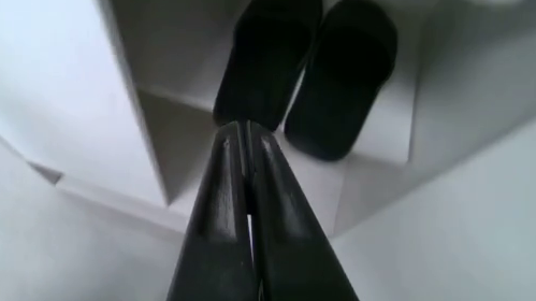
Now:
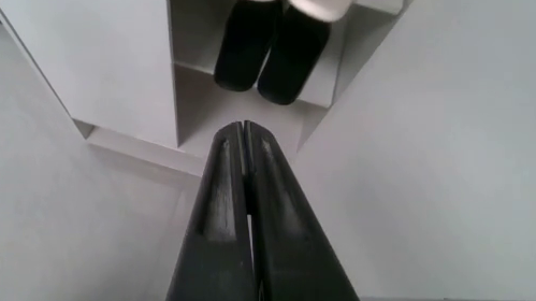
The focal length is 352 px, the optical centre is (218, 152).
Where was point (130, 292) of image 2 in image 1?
out of view
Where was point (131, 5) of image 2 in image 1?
out of view
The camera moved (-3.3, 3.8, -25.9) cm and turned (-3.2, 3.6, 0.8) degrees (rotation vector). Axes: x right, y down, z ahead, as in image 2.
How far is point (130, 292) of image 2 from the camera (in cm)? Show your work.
Same point in image 1: out of view, so can't triangulate
Estimated depth: about 91.3 cm
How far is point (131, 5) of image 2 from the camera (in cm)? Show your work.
Same point in image 1: out of view, so can't triangulate
Estimated depth: about 39.9 cm
